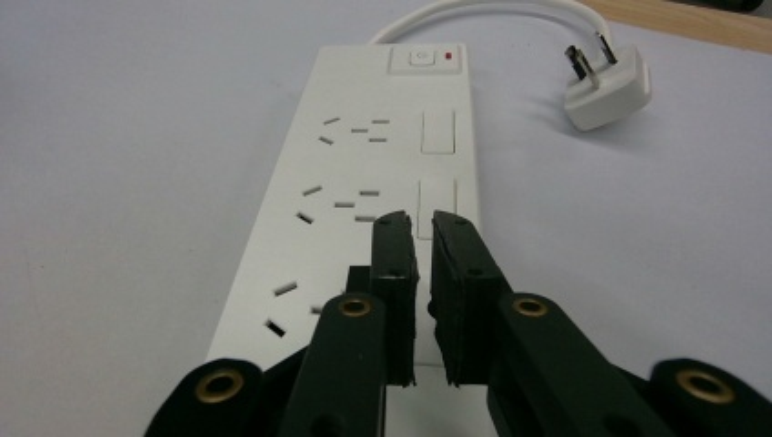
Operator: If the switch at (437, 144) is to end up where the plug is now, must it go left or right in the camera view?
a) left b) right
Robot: b) right
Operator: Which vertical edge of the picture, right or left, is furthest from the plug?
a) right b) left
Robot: b) left
